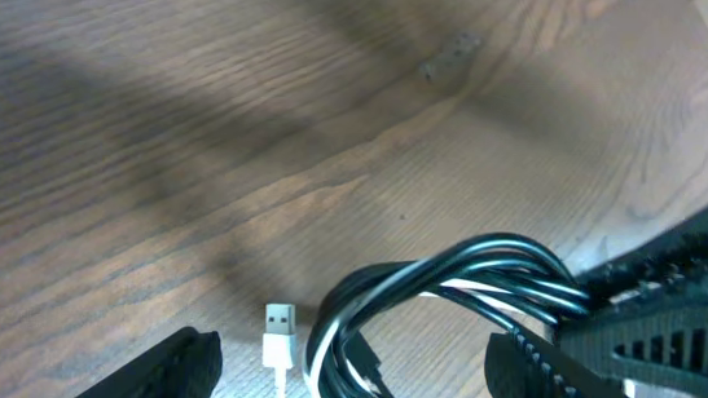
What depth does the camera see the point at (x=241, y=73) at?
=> 274 mm
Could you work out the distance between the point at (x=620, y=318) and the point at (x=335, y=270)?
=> 179 mm
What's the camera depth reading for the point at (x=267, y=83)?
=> 281 mm
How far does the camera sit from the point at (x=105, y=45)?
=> 241 mm
